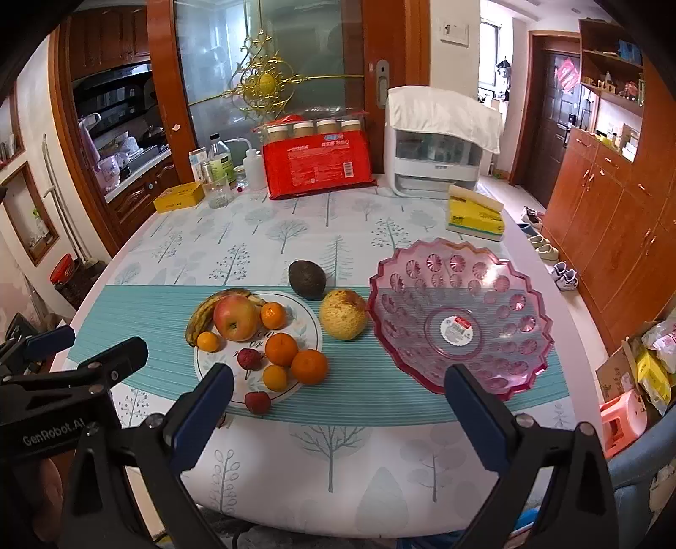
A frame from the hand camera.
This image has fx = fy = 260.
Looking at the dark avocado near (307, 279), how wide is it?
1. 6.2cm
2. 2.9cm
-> 1. 6.2cm
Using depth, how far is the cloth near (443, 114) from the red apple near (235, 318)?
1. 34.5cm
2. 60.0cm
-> 2. 60.0cm
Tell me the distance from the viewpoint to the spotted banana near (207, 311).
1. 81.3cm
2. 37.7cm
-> 2. 37.7cm
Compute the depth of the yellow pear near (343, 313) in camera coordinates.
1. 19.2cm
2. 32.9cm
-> 2. 32.9cm
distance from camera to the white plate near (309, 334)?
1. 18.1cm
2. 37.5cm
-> 2. 37.5cm
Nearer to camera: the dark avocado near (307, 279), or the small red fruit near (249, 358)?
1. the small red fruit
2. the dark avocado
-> 1. the small red fruit
